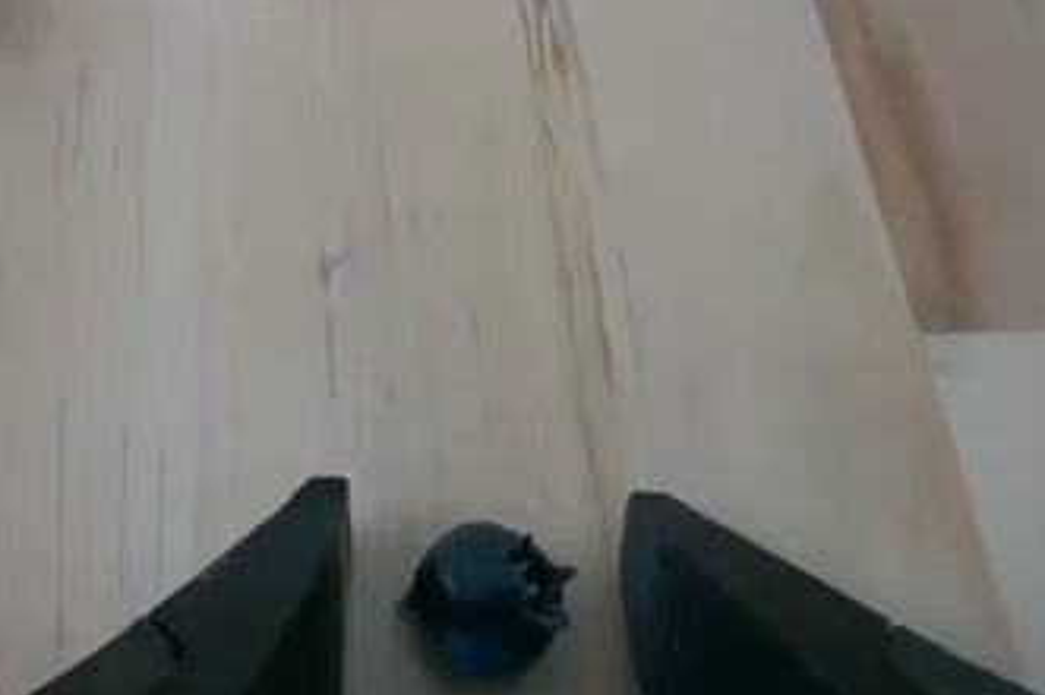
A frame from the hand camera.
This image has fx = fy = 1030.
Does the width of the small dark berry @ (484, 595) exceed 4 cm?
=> No
